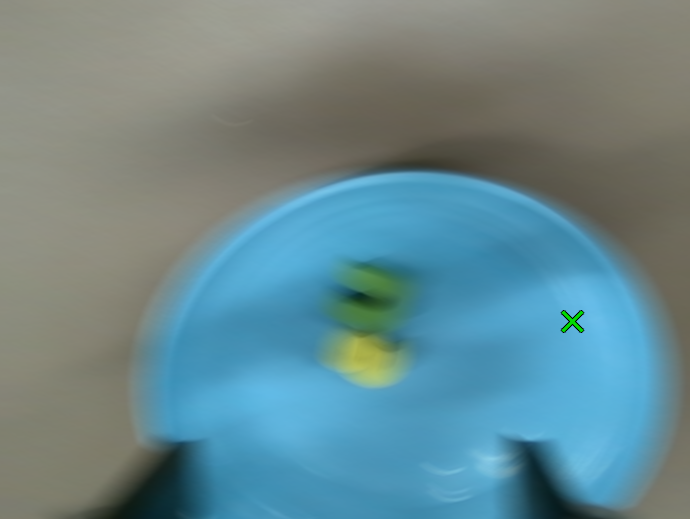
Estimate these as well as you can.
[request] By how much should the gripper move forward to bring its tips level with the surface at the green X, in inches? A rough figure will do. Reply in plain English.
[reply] The remaining forward travel before the fingers are even with the surface at the green X is 2 inches.
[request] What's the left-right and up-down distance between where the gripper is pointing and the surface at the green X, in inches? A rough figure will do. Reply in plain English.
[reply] The in-plane displacement between the gripper axis and the surface at the green X amounts to 3 inches right and 1 inch up.
